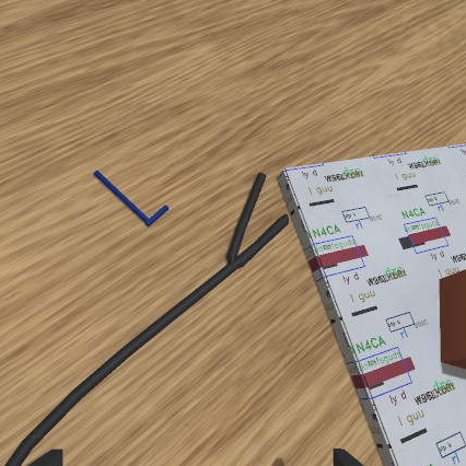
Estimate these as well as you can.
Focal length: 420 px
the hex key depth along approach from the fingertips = 54 mm
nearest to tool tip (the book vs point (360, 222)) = the book
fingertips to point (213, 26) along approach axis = 119 mm
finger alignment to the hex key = left: 36 mm and up: 97 mm
